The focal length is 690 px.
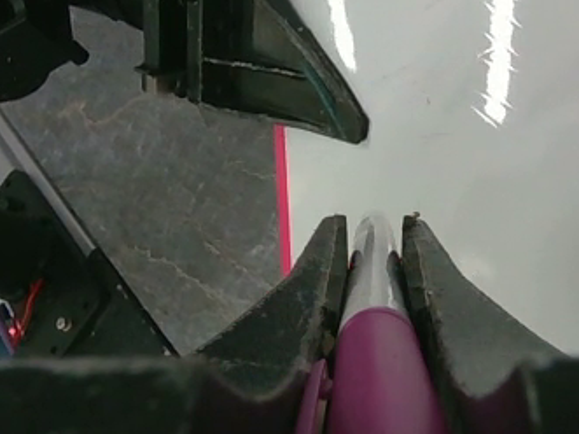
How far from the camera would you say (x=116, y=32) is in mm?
632

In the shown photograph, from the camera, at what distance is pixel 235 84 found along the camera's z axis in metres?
0.312

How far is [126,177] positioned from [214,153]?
3.58 inches

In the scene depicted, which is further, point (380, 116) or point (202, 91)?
point (202, 91)

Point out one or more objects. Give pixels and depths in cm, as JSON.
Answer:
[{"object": "magenta marker", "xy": [375, 431], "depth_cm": 6.2}]

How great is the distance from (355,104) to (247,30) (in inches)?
2.31

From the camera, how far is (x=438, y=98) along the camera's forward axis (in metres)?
0.255

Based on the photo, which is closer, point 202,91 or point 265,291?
point 202,91

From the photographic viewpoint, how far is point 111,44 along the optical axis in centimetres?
63.2

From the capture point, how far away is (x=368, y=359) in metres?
0.082

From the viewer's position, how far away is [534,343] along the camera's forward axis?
0.082 metres

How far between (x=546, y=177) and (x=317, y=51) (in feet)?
0.364

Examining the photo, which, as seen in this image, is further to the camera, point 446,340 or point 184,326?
point 184,326

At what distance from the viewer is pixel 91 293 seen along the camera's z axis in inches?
20.57

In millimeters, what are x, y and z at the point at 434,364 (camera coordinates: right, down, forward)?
(17, 17, 80)

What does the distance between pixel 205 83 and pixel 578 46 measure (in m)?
0.166

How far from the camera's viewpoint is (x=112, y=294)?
1.708ft

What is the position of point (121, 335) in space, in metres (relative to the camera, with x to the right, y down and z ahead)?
(-0.114, 0.080, 0.502)
